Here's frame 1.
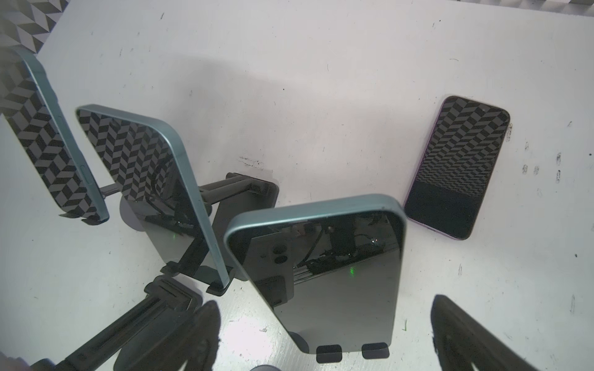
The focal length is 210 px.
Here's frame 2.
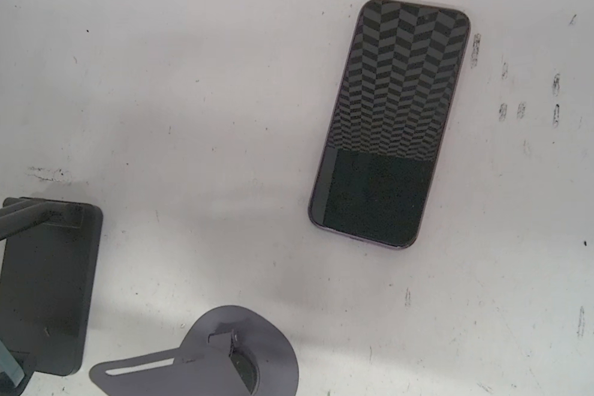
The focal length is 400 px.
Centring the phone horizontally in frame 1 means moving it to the left.
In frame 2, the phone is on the right.
